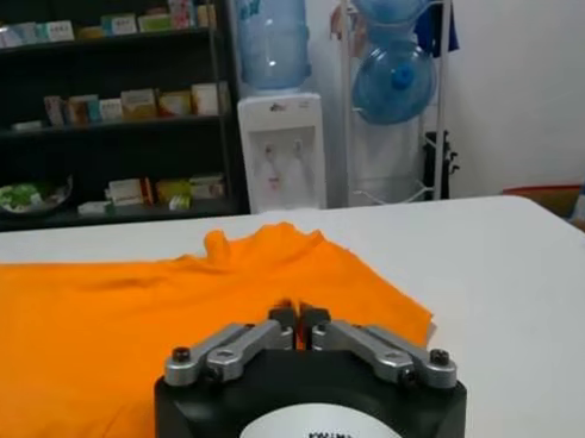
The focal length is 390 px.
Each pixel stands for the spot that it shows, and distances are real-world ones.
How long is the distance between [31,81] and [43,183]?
45.9 cm

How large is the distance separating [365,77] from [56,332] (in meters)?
1.27

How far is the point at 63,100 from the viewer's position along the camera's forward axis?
5.543 ft

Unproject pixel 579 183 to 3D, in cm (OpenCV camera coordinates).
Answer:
(133.4, -16.3, 185.8)

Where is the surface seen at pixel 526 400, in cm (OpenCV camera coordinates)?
(15.1, 11.8, 25.5)

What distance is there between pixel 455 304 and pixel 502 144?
1703mm

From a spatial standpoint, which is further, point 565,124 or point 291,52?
point 565,124

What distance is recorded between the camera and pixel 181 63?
1682 millimetres

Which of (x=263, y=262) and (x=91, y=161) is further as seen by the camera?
(x=91, y=161)

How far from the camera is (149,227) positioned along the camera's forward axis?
58.0 cm

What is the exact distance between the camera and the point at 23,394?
0.935 feet

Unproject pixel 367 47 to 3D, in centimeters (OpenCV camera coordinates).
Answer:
(26.8, -61.7, 142.0)

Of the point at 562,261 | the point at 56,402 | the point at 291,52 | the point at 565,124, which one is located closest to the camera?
the point at 56,402

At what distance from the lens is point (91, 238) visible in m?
0.56

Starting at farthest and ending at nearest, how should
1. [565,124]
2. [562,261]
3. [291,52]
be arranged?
[565,124] > [291,52] > [562,261]

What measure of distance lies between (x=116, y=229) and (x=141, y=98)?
48.19 inches

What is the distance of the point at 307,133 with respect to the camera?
1.42 metres

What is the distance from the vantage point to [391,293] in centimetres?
36.7

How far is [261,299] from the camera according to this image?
382 mm

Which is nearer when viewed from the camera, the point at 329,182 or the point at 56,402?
the point at 56,402

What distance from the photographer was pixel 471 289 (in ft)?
1.22

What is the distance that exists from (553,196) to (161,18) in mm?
1839

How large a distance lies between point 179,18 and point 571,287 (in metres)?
1.56
